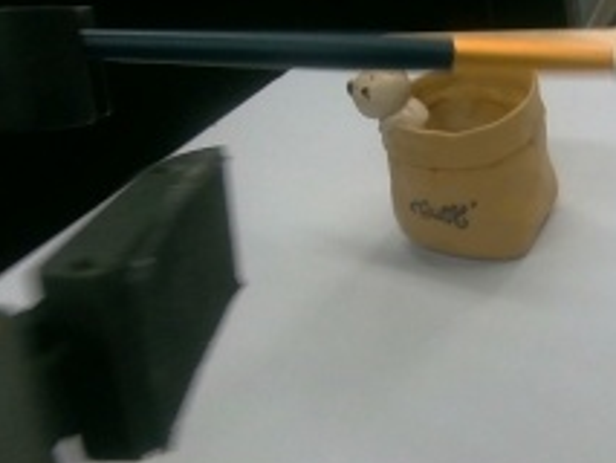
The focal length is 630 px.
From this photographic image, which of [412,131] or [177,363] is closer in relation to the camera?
[177,363]

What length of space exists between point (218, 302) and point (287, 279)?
0.26 m

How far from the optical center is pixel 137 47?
0.14 meters

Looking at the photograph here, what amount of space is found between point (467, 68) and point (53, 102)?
0.09 meters

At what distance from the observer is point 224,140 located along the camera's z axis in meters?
0.55

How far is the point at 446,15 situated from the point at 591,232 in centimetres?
123.6

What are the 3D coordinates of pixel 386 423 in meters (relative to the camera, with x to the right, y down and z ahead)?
(0.032, 0.078, 0.256)

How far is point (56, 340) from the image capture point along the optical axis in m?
0.08

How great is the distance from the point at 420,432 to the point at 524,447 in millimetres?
42

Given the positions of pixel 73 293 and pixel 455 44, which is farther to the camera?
pixel 455 44

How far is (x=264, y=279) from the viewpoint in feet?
1.20

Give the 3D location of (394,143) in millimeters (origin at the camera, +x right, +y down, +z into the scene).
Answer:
(41, -41, 290)

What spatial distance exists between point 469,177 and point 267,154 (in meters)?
0.24

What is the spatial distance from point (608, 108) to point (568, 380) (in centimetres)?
21.1

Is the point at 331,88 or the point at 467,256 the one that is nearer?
the point at 467,256

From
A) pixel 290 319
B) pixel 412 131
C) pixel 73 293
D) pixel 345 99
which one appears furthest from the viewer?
pixel 345 99

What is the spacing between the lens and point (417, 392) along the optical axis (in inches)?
10.29

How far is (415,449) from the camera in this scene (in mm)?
241

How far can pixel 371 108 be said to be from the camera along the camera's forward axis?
282 millimetres

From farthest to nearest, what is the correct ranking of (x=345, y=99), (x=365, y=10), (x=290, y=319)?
(x=365, y=10)
(x=345, y=99)
(x=290, y=319)

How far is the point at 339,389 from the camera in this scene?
0.919 feet

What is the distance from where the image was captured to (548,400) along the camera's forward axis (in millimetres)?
232

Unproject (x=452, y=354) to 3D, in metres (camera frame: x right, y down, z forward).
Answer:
(0.063, 0.053, 0.269)
